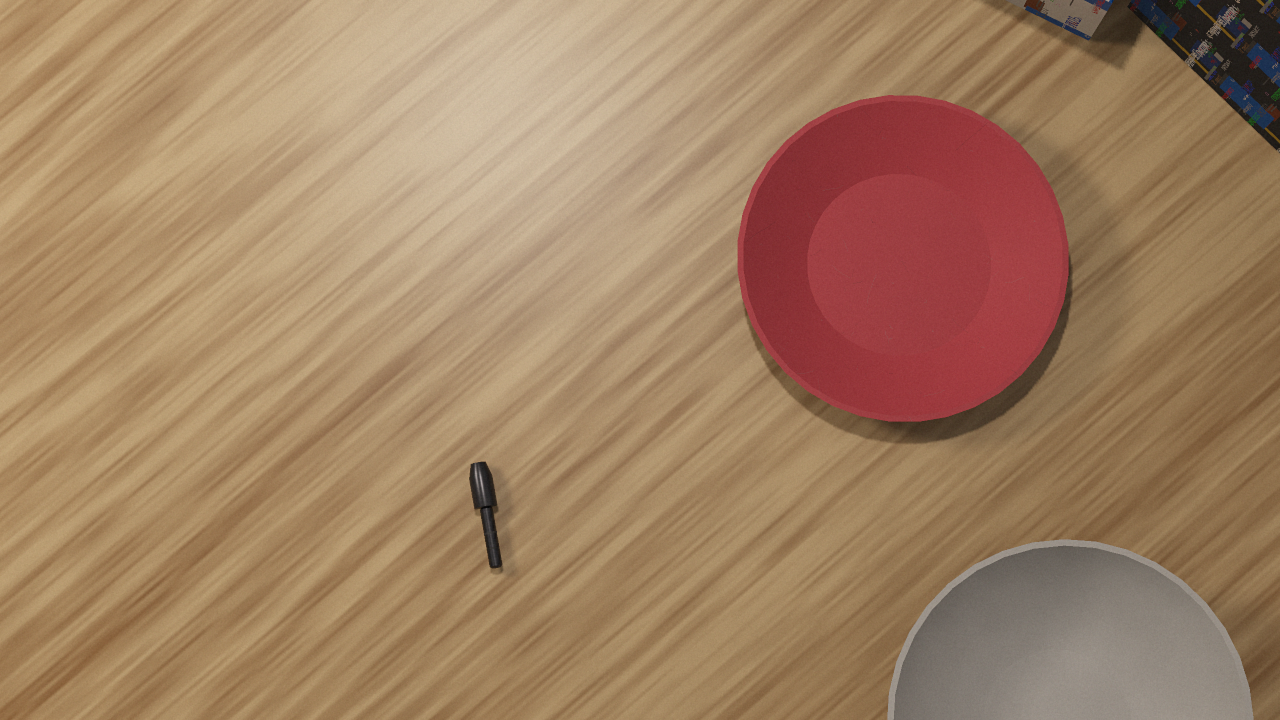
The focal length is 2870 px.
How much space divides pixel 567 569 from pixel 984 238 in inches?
10.30

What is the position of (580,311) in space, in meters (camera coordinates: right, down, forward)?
(-0.029, -0.024, 1.413)

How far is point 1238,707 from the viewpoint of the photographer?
1.346 metres

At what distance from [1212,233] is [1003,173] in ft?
0.359

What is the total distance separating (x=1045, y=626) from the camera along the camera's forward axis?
1.386 meters

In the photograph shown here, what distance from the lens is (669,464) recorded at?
1.402 metres

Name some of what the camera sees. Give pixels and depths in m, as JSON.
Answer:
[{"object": "plate", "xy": [902, 258], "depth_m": 1.413}]

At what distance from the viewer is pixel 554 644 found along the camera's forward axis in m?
1.390

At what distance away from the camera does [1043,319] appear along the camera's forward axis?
139.0 centimetres

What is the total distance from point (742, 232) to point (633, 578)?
0.578 ft

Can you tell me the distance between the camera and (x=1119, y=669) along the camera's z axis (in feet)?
4.541

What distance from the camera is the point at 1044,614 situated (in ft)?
4.538

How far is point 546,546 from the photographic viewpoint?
1.396 metres

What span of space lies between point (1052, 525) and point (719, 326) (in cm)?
18.9

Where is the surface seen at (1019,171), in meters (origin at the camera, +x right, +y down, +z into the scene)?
(0.185, -0.092, 1.402)
